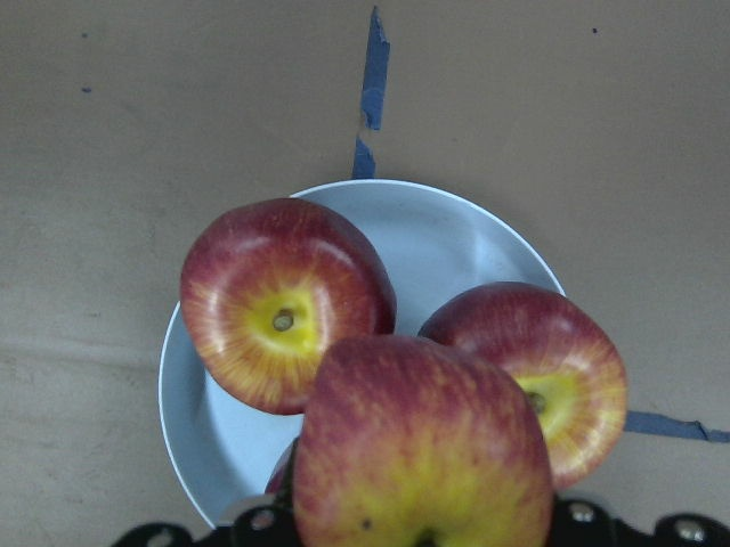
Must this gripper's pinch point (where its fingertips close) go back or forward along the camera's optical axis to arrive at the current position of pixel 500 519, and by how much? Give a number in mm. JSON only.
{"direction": "back", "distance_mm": 66}

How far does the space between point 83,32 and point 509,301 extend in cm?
21.6

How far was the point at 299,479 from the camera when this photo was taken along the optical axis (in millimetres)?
105

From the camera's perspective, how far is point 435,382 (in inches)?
4.08

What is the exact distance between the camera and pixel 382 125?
0.774 ft

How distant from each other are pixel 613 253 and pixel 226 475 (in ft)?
0.662

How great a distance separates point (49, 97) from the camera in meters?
0.235

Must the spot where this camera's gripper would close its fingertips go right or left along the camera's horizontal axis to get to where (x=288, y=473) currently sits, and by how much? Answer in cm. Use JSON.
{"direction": "left", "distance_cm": 3.2}

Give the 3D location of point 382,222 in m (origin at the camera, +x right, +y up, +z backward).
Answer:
(0.007, 0.022, -0.232)

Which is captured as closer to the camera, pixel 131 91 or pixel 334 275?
pixel 334 275

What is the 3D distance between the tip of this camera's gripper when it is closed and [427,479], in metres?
0.071

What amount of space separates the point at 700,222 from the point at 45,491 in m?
0.327

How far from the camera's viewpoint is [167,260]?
9.46 inches

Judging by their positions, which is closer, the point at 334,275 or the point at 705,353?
the point at 334,275

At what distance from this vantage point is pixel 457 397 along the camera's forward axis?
0.102m

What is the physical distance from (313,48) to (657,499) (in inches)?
10.29

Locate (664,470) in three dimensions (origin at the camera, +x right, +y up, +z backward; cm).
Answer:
(13.9, -9.2, -24.7)

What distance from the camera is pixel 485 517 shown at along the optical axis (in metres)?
0.093

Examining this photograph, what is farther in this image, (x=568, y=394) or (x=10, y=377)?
(x=10, y=377)

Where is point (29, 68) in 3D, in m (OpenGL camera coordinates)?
(-0.150, 0.091, -0.234)

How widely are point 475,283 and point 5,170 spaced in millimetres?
217

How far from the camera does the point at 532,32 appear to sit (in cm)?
23.4

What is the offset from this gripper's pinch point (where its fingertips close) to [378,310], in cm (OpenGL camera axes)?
(-0.8, 4.5, -1.7)

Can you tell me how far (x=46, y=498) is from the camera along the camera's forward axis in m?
0.248

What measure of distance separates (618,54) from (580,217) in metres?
0.074
